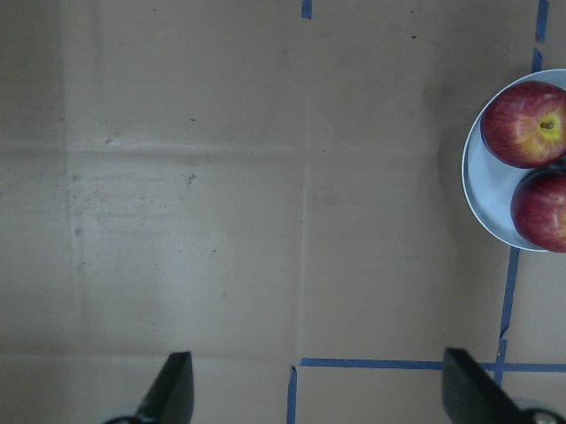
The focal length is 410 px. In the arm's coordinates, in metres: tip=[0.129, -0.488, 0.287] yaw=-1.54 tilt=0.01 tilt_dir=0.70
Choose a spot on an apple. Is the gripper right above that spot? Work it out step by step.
Apple: at (523, 121)
Going straight down, the gripper lands at: (298, 238)
Gap right in the image ≈ 0.196 m
Gap up in the image ≈ 0.110 m
Image right, in the arm's axes = (cos(yaw), sin(yaw)) = (cos(-1.54), sin(-1.54)) = (0.031, -1.000)
Image up, in the arm's axes = (-sin(yaw), cos(yaw)) = (1.000, 0.031)
Move = gap right × image right + gap up × image up = 0.196 × (0.031, -1.000) + 0.110 × (1.000, 0.031) = (0.116, -0.193) m
New position = tip + move = (0.129, -0.488) + (0.116, -0.193) = (0.245, -0.681) m
Length of the move = √(0.116² + (-0.193)²) = 0.225 m
Lined up (within 0.02 m)? 0.225 ≥ 0.02, so no
